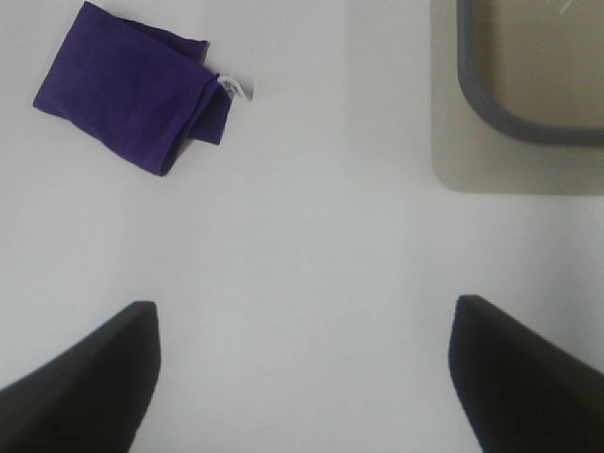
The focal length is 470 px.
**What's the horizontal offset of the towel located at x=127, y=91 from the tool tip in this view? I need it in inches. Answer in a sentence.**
Centering the tool tip on the towel located at x=127, y=91 calls for a sideways translation of 6.8 in to the left.

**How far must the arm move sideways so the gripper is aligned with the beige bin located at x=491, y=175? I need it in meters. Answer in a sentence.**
The left-right offset of the beige bin located at x=491, y=175 with respect to the end effector is 0.153 m to the right.

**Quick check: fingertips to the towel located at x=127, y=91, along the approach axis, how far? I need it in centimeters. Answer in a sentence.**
Moving straight along its axis, the tool tip reaches the level of the towel located at x=127, y=91 after 40.9 cm.

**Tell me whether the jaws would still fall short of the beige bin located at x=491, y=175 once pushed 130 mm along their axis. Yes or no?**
yes

